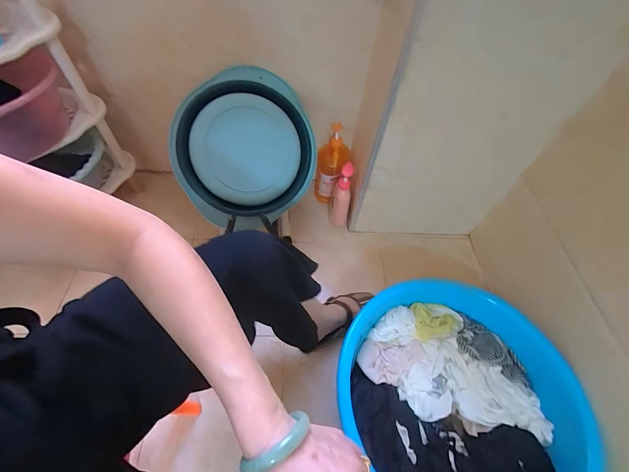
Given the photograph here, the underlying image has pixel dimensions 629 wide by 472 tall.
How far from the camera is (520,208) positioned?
842 millimetres

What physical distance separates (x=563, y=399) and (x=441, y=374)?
254 mm

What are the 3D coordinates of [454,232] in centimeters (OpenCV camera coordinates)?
(46.9, -1.3, 99.9)

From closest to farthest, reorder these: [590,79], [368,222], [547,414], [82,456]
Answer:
[82,456]
[590,79]
[547,414]
[368,222]

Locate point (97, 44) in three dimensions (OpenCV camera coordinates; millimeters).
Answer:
(-552, -489, 760)

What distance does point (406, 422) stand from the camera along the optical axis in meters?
0.62

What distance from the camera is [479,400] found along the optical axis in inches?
25.47

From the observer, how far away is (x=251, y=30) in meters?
0.70

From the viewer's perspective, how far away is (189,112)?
29.59 inches

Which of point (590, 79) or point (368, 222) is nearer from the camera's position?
point (590, 79)

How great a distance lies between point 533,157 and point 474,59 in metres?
0.34

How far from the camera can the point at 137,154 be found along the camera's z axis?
3.349ft

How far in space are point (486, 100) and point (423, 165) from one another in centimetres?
18.6

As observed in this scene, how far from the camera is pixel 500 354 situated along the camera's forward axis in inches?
28.14

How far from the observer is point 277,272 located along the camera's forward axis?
430 mm

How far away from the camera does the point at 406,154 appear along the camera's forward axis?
2.424 feet

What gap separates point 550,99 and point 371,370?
2.257 ft

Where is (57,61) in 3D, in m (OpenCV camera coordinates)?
(-0.565, -0.384, 0.656)

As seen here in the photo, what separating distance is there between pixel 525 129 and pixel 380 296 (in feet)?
1.68

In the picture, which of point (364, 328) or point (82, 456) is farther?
point (364, 328)

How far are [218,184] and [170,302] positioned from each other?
55.0 cm

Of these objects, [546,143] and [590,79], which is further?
[546,143]

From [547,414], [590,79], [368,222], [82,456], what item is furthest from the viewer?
[368,222]
